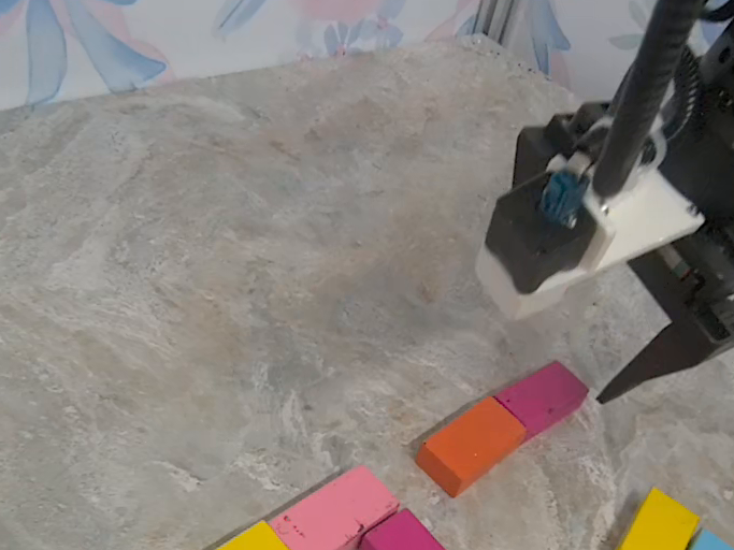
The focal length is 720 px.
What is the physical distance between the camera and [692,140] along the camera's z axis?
32.1 cm

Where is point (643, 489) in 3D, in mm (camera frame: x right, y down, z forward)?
(157, 115, 395)

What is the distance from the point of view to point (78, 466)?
33.0 cm

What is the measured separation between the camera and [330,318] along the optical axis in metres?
0.45

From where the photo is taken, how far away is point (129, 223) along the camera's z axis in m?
0.47

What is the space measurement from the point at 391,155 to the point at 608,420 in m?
0.28

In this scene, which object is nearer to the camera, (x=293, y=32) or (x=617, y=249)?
(x=617, y=249)

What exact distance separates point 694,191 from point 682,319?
0.172 feet

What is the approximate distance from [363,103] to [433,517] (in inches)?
15.72

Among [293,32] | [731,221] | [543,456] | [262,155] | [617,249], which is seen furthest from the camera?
[293,32]

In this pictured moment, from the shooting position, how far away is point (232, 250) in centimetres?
47.7

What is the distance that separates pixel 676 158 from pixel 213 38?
44.5 centimetres

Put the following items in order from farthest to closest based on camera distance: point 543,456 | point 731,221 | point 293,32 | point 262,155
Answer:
point 293,32 → point 262,155 → point 543,456 → point 731,221

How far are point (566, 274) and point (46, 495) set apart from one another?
243 mm

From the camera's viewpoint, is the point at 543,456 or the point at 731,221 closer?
the point at 731,221

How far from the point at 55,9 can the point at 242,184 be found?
0.582 feet

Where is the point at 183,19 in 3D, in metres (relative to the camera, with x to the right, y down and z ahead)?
(-0.148, -0.184, 0.635)

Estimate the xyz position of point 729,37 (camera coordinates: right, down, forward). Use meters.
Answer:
(0.145, -0.085, 0.312)

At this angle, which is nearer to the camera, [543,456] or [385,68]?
[543,456]

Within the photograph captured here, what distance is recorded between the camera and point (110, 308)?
0.41m

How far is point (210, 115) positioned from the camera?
59.3cm

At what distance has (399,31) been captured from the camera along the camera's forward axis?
80.6 centimetres

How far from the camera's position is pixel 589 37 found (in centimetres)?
81.5
